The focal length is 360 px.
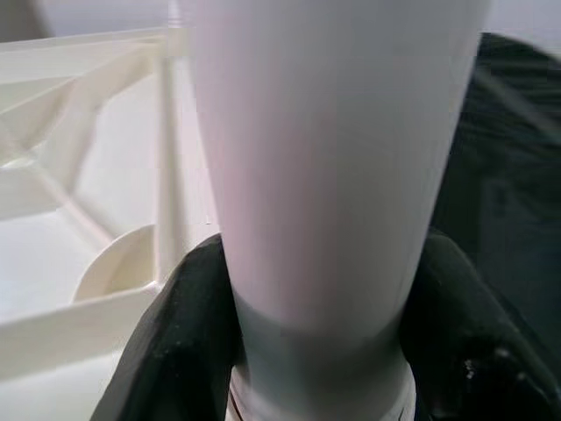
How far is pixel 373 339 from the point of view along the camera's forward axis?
63 millimetres

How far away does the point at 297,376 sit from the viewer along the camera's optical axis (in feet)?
0.21

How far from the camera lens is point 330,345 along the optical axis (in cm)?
6.0

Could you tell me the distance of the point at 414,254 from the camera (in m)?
0.06

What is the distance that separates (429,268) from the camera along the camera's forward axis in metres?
0.06

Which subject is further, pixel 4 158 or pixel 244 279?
pixel 4 158

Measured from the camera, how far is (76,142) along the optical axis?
0.29 metres

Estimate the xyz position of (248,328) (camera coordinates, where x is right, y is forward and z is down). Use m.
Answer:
(-0.006, 0.066, 0.023)

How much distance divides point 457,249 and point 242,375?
5.1 centimetres

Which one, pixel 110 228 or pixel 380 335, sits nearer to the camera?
pixel 380 335

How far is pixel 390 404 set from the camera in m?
0.08

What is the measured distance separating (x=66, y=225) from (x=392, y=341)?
197mm

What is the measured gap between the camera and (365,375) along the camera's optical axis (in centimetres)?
6.7

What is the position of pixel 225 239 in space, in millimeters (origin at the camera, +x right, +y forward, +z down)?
(-10, 61, 6)

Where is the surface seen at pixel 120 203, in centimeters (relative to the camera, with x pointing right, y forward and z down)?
(-9.9, 21.8, -0.1)

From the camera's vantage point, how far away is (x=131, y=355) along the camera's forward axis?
0.188 feet

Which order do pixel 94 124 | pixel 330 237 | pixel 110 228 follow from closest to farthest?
pixel 330 237 < pixel 110 228 < pixel 94 124

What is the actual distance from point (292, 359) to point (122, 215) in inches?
6.87

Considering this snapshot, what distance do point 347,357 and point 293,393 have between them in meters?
0.01

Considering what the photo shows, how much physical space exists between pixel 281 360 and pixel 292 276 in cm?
2.0

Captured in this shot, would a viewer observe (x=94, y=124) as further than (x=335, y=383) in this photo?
Yes

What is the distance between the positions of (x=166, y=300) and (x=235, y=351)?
1.8cm

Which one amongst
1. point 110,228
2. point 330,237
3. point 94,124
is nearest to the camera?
point 330,237
